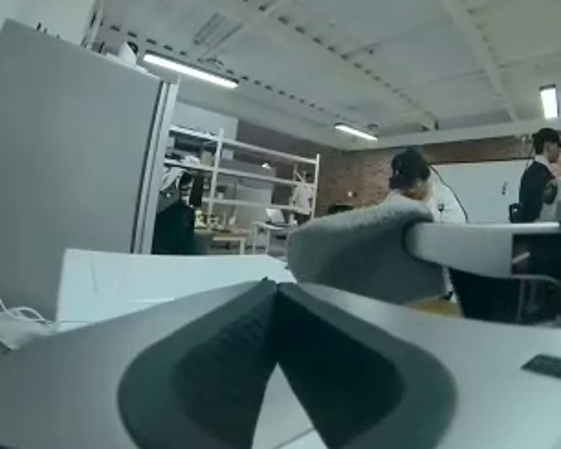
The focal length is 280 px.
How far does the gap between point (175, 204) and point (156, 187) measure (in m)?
1.10

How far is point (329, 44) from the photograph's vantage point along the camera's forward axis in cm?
290.6

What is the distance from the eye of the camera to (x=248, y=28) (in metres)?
2.38

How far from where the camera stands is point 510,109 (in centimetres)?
354.8

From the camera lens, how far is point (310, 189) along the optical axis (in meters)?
5.00

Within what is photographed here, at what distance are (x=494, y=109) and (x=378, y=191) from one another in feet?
9.07

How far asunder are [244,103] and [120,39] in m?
2.39

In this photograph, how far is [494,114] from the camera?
4.26m

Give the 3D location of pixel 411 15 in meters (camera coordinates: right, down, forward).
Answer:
(1.384, -2.022, 2.096)

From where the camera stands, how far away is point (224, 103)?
4469mm

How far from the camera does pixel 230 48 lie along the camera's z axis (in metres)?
3.19

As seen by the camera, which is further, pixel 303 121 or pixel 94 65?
pixel 303 121

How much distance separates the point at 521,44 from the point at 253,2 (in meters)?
3.17

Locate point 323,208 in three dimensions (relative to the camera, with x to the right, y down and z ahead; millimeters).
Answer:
(929, -338, 5989)

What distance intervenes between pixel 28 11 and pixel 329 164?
18.636ft

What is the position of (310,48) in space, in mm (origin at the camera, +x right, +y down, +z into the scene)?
(384, -2083, 2833)

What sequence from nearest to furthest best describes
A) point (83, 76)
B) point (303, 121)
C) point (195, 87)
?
point (83, 76) → point (195, 87) → point (303, 121)

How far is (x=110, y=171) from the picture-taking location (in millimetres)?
795

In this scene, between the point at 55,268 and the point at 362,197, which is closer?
the point at 55,268

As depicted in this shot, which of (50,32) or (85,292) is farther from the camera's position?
(50,32)

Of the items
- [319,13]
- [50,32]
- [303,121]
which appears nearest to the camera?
[50,32]

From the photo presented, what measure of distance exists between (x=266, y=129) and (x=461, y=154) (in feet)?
12.39

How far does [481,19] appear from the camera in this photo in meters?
1.90
